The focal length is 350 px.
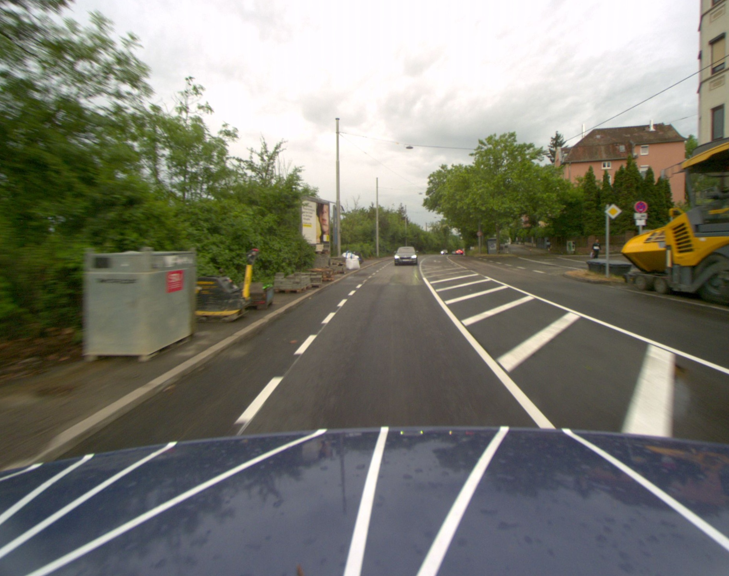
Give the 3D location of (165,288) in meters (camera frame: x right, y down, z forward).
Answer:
(-2.73, -0.01, 5.10)

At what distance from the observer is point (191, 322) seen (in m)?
5.81

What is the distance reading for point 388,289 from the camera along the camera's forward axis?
12807mm

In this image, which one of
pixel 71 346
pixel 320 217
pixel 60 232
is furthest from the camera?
pixel 320 217

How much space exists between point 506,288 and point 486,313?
16.1 ft

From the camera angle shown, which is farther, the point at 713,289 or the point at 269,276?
the point at 269,276

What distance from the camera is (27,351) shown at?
495 cm

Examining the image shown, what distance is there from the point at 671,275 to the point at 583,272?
728 cm

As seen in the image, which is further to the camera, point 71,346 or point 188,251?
point 188,251

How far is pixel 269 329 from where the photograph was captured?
7.56m

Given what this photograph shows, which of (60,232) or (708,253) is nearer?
(60,232)

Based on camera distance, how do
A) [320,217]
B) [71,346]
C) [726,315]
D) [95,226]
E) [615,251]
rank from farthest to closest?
1. [615,251]
2. [320,217]
3. [726,315]
4. [95,226]
5. [71,346]

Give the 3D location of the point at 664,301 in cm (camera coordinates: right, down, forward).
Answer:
(822, 37, 928)

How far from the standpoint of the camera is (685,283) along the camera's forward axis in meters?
9.06

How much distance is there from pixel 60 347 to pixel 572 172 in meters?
55.2

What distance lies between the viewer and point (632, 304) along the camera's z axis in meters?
8.86

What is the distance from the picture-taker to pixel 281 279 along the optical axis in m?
11.4

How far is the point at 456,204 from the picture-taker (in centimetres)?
3590

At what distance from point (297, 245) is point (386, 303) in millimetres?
6993

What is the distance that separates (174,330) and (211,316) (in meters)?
1.76

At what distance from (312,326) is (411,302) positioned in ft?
11.2

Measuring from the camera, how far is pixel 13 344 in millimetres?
4899

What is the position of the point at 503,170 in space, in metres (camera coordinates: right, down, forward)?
(14.33, -12.05, 34.53)
